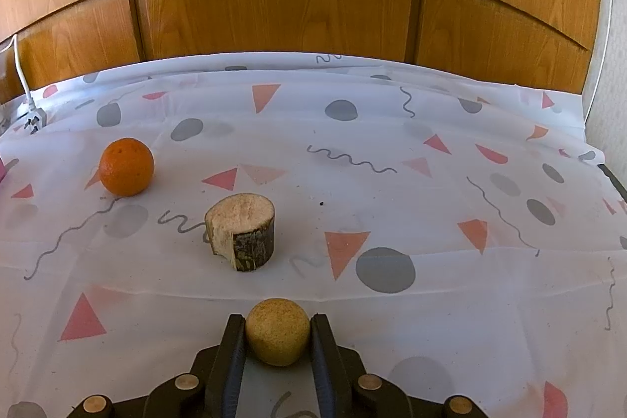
Passing an item from the spot of the small tan round fruit near (276, 325) to the spot of the orange near (127, 160), which image direction does it move: right or left?
Left.

If a tool must reach the small tan round fruit near (276, 325) from the side facing the orange near (127, 160), is that right or left, from the camera's view?
Left.

